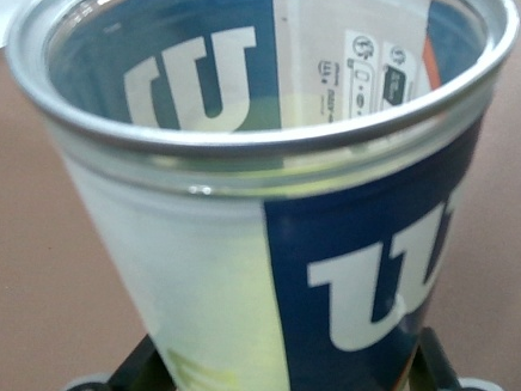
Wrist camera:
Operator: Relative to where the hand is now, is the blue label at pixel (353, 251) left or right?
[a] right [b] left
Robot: a
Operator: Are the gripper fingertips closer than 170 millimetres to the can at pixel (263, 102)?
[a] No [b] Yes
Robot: b
